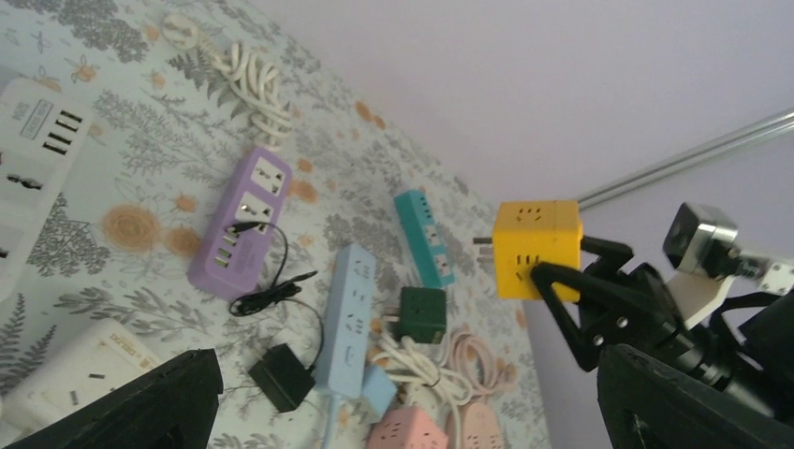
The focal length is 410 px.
If your gaze crosses the photo side to side and lands on the plug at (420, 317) later than the black adapter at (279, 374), which edge is it heading toward, right or left?
Answer: Right
Sliding the plug straight sideways in the image until it meets the black adapter, which direction would it travel: right or left?
Answer: Left
